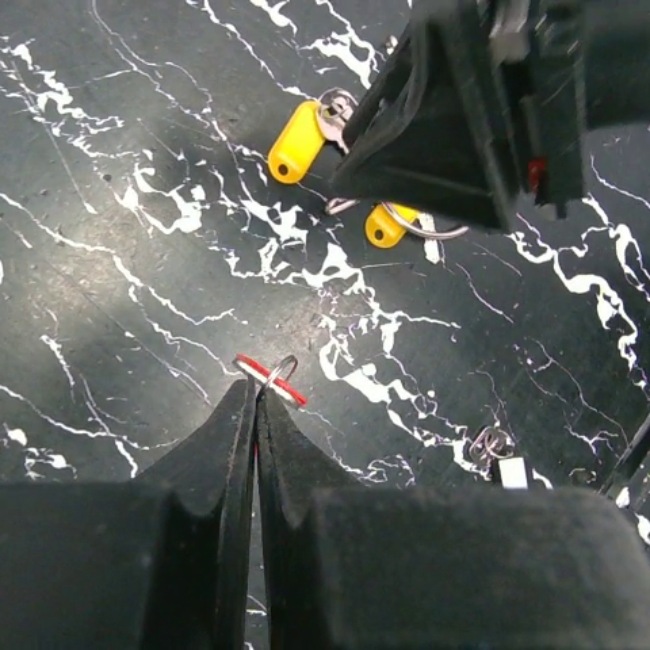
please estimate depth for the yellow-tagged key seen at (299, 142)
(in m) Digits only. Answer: 0.281
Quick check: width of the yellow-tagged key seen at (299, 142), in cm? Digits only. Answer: 2.2
